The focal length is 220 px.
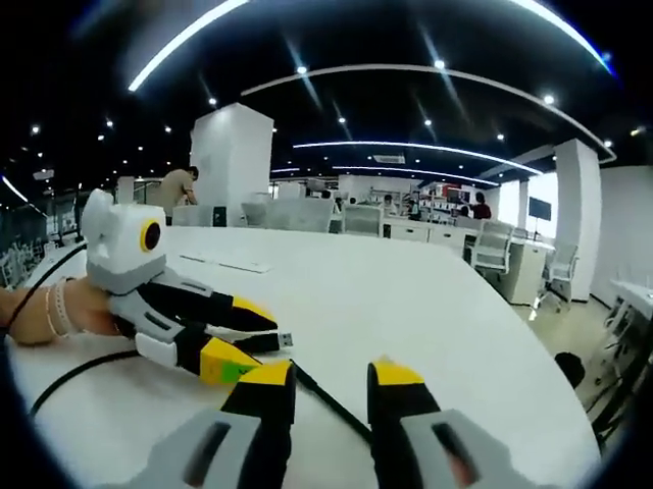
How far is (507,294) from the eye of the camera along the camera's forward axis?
1948 mm

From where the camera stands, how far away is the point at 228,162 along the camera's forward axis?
8.572 feet

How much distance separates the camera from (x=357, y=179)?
5.29 m

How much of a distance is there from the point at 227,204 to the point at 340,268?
2.85 meters

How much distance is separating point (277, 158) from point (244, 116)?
2815mm

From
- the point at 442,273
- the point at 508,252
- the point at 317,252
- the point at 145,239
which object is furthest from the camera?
the point at 508,252

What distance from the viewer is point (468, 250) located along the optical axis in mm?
2005

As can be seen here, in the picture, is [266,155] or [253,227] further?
[266,155]

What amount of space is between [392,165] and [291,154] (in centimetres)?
274.8

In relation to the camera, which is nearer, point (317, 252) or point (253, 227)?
point (317, 252)

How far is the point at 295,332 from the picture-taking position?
21.7 centimetres

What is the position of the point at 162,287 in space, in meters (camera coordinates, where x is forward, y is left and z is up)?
(0.153, 0.153, -0.026)

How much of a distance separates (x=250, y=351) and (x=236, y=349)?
4.4cm

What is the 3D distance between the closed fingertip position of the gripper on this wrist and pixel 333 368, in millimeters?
53

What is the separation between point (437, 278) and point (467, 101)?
3.79 meters

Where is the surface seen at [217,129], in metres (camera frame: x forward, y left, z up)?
(2.538, 1.712, 2.009)

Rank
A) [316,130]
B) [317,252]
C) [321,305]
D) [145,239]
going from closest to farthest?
[145,239] → [321,305] → [317,252] → [316,130]

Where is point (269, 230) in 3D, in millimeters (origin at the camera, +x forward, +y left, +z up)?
(1038, 295, 146)

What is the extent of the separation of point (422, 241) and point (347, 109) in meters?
3.07

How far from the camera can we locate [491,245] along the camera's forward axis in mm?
1824

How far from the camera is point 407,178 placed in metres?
5.10

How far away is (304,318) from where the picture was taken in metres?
0.25

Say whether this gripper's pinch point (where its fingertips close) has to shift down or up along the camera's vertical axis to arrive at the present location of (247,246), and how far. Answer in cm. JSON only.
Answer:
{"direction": "up", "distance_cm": 9.9}

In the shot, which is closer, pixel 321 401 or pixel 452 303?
pixel 321 401

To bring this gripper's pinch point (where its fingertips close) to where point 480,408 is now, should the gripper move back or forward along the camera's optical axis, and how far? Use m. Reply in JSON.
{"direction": "back", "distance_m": 0.025}

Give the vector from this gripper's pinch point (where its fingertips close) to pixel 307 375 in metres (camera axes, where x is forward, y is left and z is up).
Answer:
(0.016, 0.027, -0.031)

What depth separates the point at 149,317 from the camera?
0.360ft
